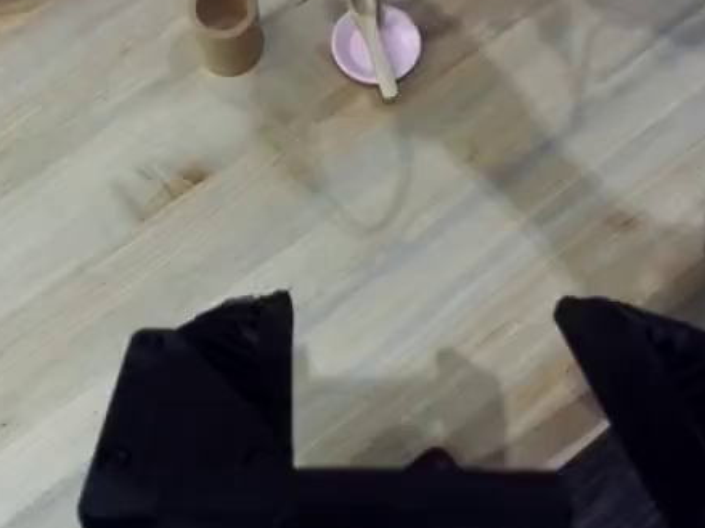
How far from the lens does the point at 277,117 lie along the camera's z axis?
0.51m

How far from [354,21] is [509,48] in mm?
143

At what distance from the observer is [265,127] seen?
1.677 ft

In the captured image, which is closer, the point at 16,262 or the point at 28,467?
the point at 28,467

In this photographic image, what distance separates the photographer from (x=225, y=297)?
474mm

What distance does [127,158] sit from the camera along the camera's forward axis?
1.620 feet

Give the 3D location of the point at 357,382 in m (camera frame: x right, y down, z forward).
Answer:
(0.003, 0.095, 0.469)

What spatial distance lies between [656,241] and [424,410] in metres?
0.24

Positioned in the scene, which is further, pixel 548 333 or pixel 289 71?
pixel 289 71

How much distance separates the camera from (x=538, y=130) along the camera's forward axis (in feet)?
1.75

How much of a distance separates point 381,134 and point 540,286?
0.610 feet

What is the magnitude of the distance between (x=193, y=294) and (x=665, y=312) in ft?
1.27

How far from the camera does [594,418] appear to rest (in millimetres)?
480

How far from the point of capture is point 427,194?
510 millimetres

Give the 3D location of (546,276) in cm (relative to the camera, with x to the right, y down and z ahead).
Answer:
(15.9, 1.1, 50.2)

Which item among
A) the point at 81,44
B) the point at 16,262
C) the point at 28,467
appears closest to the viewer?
the point at 28,467

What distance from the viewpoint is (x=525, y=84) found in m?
0.54

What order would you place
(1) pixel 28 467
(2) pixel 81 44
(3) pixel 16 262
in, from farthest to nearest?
(2) pixel 81 44
(3) pixel 16 262
(1) pixel 28 467

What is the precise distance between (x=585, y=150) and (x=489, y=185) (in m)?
0.09

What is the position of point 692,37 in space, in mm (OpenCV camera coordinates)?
(307, -205, 566)

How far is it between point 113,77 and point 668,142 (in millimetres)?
494

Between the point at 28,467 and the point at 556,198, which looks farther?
the point at 556,198

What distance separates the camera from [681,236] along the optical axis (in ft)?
1.71
